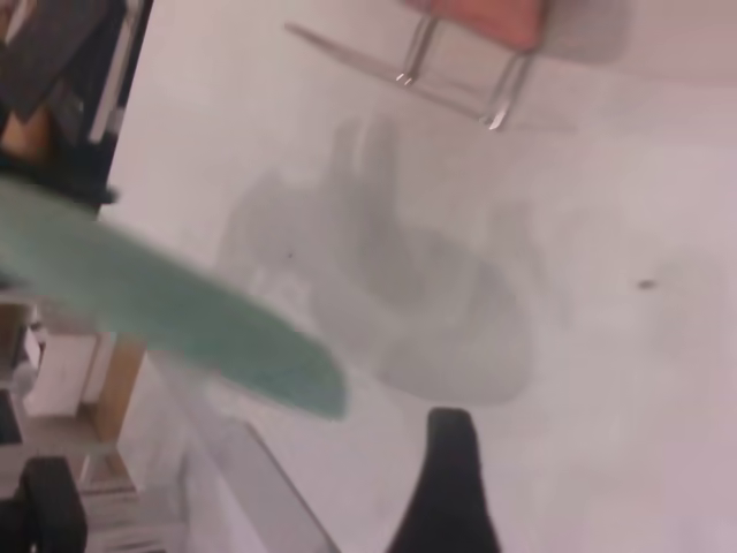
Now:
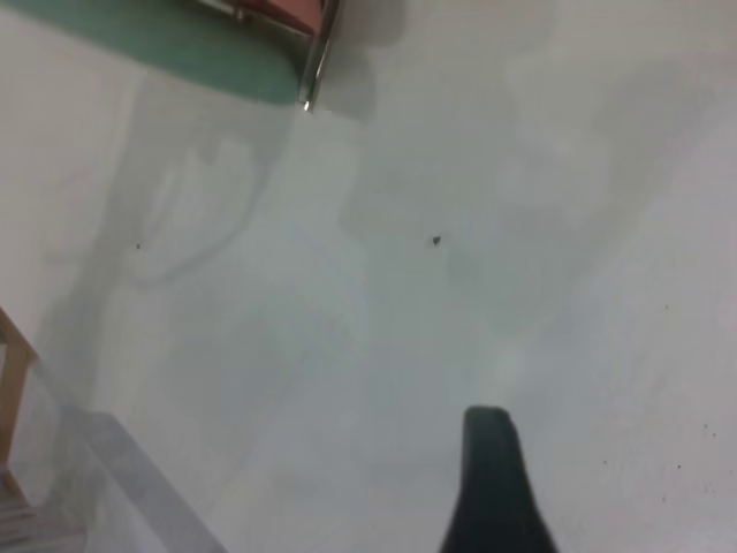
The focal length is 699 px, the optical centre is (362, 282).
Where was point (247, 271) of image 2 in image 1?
[409, 293]
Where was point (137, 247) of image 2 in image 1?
[289, 256]
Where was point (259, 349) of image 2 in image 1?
[419, 377]
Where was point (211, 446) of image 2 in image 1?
[357, 471]
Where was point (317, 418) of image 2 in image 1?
[484, 461]
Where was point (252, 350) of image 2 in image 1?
[411, 377]
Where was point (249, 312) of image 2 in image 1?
[409, 337]
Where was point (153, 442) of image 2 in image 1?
[294, 457]
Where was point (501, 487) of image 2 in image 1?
on the gripper
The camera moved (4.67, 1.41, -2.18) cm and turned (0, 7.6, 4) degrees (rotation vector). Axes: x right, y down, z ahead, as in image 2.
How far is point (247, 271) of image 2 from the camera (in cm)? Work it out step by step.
Same point in image 1: (409, 293)
Lens distortion: small
Without the rotation = (409, 293) rotated by (0, -7.6, -4) degrees = (317, 293)
Parallax in x = 317 − 247 = 70 px
Pixels from centre = 317 − 362 = -45 px
Depth = (focal length × move right − pixels from centre × move ahead) / parallax = (699 × 4.67 − (-45) × (-2.18)) / 70 = (3264.33 − 98.1) / 70 = 3166.23 / 70 = 45.2 cm
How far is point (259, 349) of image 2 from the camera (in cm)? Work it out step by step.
Same point in image 1: (419, 377)
Lens distortion: small
Without the rotation = (419, 377) rotated by (0, -7.6, -4) degrees = (333, 376)
Parallax in x = 333 − 259 = 74 px
Pixels from centre = 333 − 362 = -29 px
Depth = (focal length × move right − pixels from centre × move ahead) / parallax = (699 × 4.67 − (-29) × (-2.18)) / 74 = (3264.33 − 63.22) / 74 = 3201.11 / 74 = 43.3 cm
